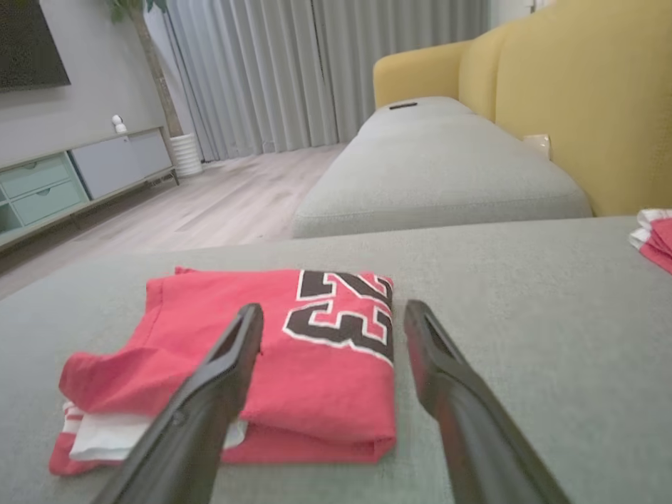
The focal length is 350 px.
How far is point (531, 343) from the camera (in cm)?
22.5
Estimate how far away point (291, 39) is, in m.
3.31
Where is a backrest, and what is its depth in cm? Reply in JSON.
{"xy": [643, 79], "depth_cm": 46.6}
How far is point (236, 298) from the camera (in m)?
0.26
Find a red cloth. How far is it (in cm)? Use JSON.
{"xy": [320, 400], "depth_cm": 17.5}
